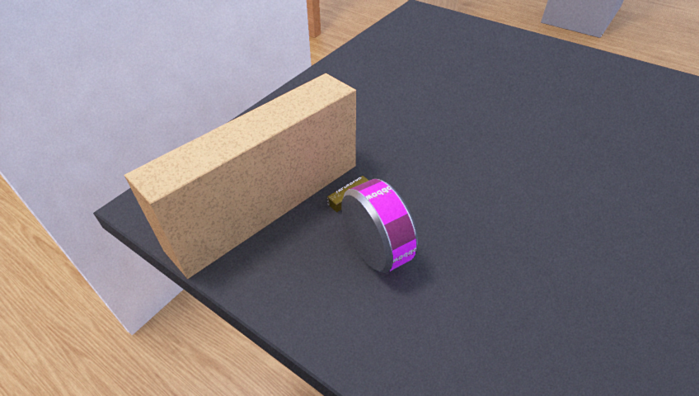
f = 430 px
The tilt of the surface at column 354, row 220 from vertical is 0°.
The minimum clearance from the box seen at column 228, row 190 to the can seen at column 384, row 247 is 6.2 cm.
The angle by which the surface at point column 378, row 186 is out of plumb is 76°.
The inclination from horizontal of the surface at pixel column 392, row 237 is 54°.
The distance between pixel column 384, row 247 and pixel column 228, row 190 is 15.1 cm.
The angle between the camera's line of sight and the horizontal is 46°.
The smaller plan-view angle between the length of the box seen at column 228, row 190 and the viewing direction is 46°.
